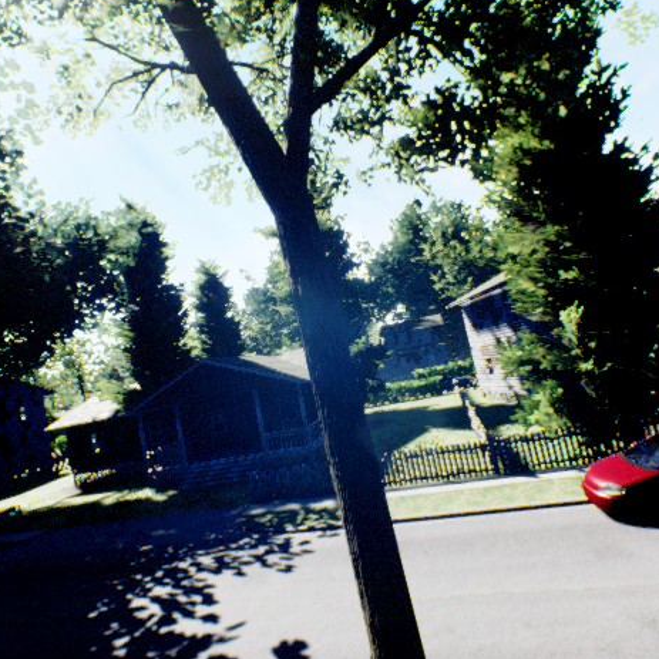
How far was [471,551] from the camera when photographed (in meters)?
11.0

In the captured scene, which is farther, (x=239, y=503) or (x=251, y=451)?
(x=251, y=451)

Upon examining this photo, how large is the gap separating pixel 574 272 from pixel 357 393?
13056 mm

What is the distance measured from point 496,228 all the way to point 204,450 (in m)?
45.4

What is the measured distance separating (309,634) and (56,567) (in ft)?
36.8

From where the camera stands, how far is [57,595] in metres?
12.6

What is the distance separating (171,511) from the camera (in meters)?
19.9

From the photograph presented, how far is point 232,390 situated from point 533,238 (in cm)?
1652

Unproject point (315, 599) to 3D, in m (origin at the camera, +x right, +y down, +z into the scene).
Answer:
(-0.34, 5.86, 9.95)

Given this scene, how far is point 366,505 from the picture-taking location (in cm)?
396

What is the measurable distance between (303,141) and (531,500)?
41.2 feet

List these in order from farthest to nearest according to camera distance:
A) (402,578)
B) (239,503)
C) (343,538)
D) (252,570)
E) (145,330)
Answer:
1. (145,330)
2. (239,503)
3. (343,538)
4. (252,570)
5. (402,578)

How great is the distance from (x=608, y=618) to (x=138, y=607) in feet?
32.8

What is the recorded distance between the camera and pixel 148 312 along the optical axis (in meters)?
32.9

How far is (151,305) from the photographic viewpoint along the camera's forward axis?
112 feet

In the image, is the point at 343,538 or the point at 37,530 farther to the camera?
the point at 37,530

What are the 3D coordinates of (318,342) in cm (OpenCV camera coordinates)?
(-11, 11, 412)

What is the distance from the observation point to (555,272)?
16.3m

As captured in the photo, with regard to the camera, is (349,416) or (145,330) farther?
(145,330)

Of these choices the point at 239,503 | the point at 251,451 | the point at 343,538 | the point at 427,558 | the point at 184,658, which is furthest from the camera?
the point at 251,451

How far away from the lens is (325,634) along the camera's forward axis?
862 cm

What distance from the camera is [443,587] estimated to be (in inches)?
378

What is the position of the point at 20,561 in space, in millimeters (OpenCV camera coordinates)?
(-11558, 8659, 16423)
